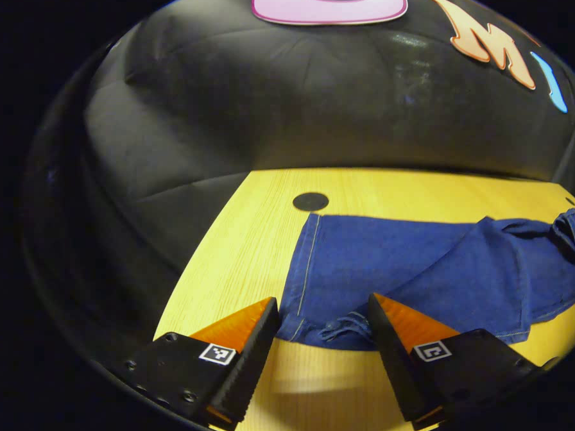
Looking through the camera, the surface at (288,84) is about 289 mm away.
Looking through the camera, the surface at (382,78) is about 247 mm away.
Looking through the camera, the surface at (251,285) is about 189 mm away.
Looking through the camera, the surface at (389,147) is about 341 mm away.
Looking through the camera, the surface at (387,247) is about 197 mm away.
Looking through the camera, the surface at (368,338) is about 113 mm away.
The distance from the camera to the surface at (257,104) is 322 mm.
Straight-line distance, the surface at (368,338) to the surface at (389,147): 367 mm.
